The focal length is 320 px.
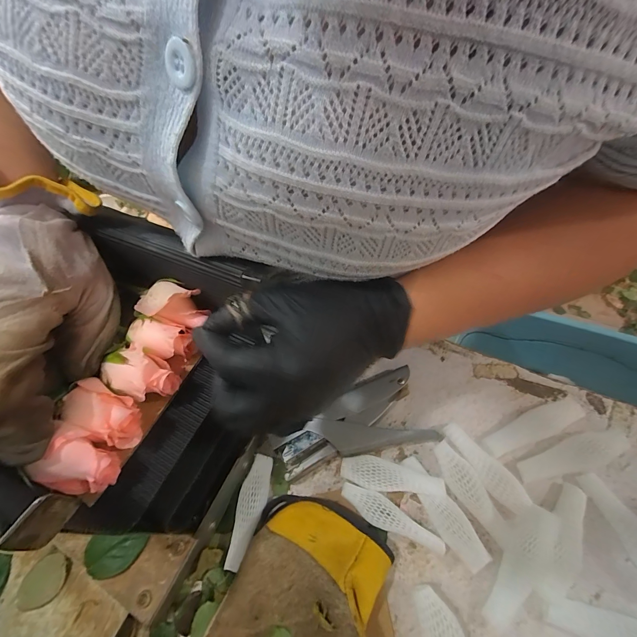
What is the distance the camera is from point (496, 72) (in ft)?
0.351

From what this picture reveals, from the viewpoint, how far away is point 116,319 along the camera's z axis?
0.704 feet

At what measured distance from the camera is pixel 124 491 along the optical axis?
19.1cm

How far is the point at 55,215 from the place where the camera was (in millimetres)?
207

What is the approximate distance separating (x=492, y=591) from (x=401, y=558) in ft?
0.217

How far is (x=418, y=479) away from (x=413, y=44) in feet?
0.924

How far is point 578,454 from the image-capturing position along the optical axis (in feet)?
0.866

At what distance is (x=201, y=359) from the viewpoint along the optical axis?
0.753 feet

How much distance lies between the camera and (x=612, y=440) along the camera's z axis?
270 millimetres

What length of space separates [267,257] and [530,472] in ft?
0.926

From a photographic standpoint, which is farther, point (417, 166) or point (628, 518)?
point (628, 518)

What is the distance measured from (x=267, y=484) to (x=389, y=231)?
9.96 inches

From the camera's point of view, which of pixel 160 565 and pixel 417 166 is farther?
pixel 160 565

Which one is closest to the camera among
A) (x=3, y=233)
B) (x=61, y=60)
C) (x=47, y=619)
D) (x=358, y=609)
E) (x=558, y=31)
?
(x=558, y=31)

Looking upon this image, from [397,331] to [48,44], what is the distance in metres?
0.199

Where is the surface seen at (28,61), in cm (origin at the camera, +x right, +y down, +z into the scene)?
(-12.0, -10.6, 13.0)

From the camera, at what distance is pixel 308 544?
0.252m

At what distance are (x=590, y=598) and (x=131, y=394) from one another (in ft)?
1.139

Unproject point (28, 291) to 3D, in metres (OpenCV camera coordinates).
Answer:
(-0.158, -0.014, 0.171)

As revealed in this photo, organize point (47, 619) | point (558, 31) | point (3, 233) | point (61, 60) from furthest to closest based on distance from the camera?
1. point (47, 619)
2. point (3, 233)
3. point (61, 60)
4. point (558, 31)

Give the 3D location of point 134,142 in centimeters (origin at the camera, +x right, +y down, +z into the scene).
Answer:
(-8.2, -7.8, 14.1)

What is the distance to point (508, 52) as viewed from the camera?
10.4 centimetres
